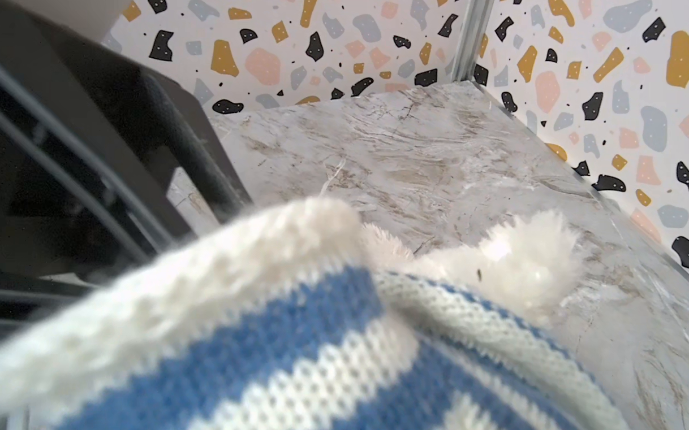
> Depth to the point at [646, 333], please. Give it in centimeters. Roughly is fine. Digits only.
39
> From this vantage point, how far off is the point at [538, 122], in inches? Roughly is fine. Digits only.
27
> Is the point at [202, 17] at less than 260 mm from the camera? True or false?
false
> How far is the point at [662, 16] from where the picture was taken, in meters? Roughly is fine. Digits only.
0.48
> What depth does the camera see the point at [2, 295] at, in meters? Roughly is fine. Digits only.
0.09
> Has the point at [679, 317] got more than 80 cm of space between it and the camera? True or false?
false
